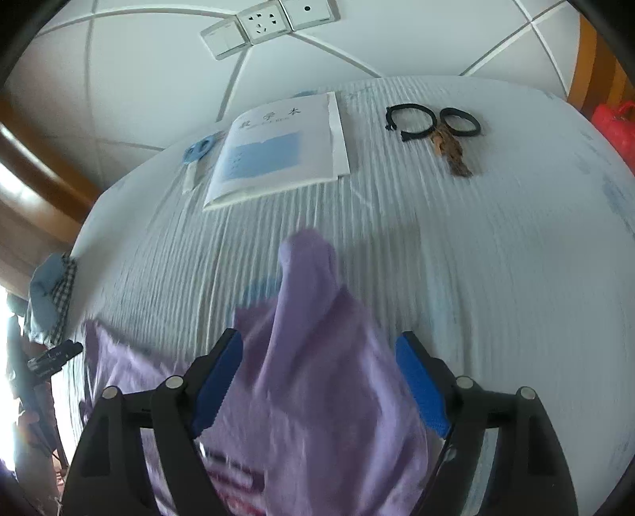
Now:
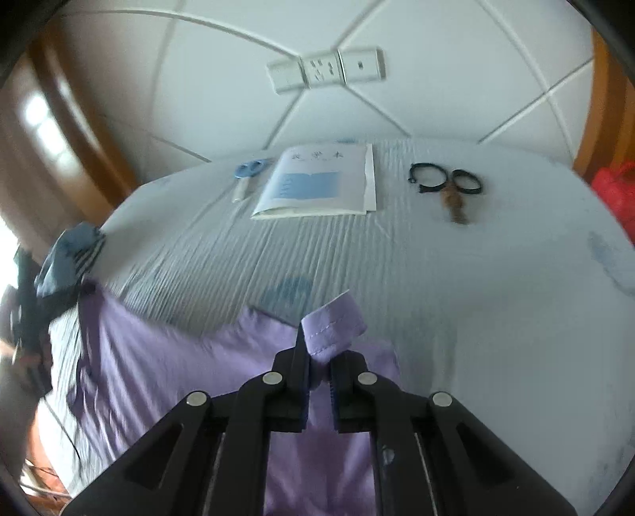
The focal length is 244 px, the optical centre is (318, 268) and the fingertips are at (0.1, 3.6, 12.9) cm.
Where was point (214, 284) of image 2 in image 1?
[177, 298]
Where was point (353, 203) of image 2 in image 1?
[320, 168]
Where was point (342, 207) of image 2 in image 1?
[307, 176]
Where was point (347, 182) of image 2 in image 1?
[309, 143]
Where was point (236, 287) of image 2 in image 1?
[199, 297]
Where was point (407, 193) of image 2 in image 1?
[387, 144]
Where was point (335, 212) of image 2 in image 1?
[298, 184]
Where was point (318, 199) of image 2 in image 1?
[277, 172]
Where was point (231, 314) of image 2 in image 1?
[201, 332]
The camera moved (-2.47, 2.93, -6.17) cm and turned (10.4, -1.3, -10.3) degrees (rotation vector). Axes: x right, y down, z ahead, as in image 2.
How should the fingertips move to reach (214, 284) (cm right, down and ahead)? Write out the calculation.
In image 1: (177, 298)
Lens distortion: too large to triangulate
Depth by eye ≈ 29.4 cm
Right of the camera ≈ -13.3 cm
Down from the camera ≈ 2.0 cm
From the fingertips = (right, down, depth) - fingertips = (-13.3, 2.0, 29.4) - (0.1, 3.6, 12.9) = (-13.4, -1.6, 16.5) cm
Would closing now pinch that exact spot? no
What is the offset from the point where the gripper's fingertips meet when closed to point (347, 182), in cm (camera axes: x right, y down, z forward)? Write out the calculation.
In image 1: (309, 143)
Lens distortion: small
Corrected for the turn = (309, 143) rotated by (-10.4, 1.3, 10.3) degrees = (332, 195)
Parallax in x = 332 - 347 = -15 px
Pixels from centre = 332 - 318 = 14 px
Depth = (focal length · move right - pixels from centre · move ahead) / parallax = (244 · (-2.47) - 14 · (-6.17)) / (-15) = (-602.68 - (-86.38)) / (-15) = -516.3 / (-15) = 34.4 cm
Right of the camera ≈ 4.4 cm
Down from the camera ≈ -12.8 cm
From the fingertips = (right, down, depth) - fingertips = (4.4, -12.8, 34.4) - (0.1, 3.6, 12.9) = (4.3, -16.4, 21.5) cm
Would closing now pinch that exact spot? no
